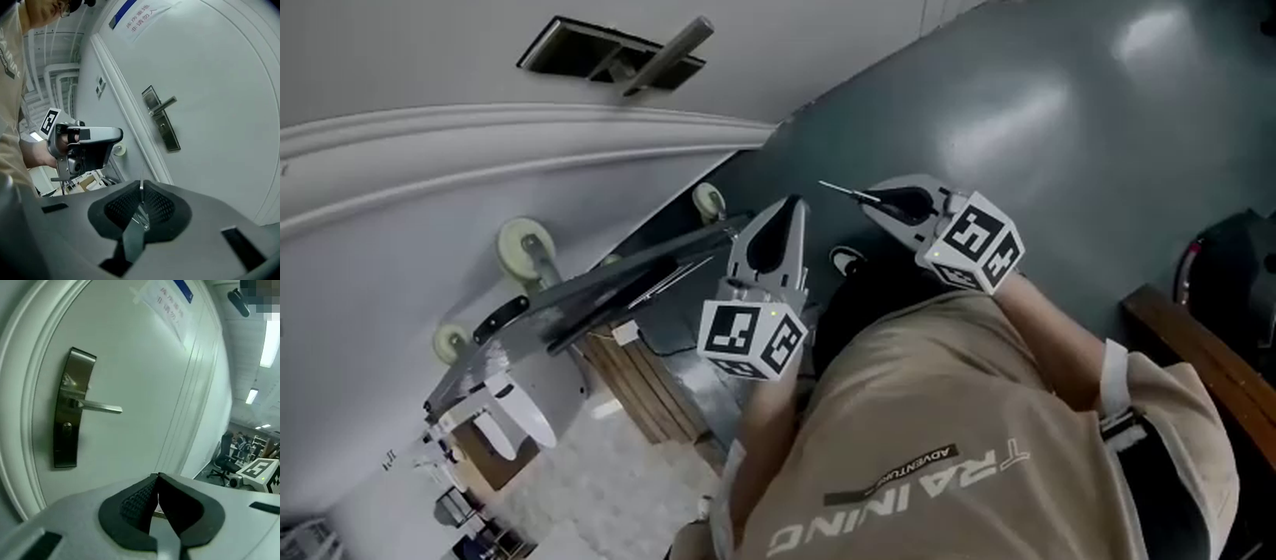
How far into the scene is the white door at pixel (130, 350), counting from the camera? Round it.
0.30 m or so.
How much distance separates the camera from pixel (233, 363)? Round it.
Approximately 1.38 m.
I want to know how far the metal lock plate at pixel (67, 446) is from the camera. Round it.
0.27 m or so.
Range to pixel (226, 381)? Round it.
1.20 m or so.
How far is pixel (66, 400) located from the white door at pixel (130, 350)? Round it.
Just about 0.24 m.
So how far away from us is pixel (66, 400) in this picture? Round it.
Pixel (66, 400) sits about 0.24 m away.
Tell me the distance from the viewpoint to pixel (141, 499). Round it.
Estimated at 0.07 m.
